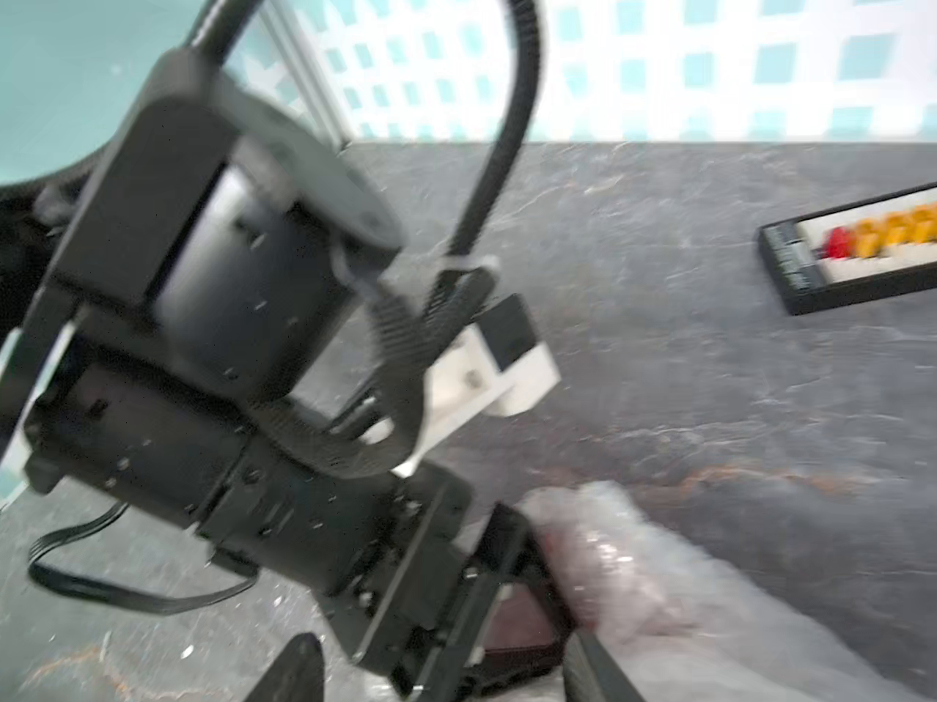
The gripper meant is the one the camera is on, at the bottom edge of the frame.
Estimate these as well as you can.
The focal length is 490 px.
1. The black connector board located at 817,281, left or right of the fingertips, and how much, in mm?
right: 231 millimeters
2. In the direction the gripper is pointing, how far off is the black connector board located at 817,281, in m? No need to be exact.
0.24 meters
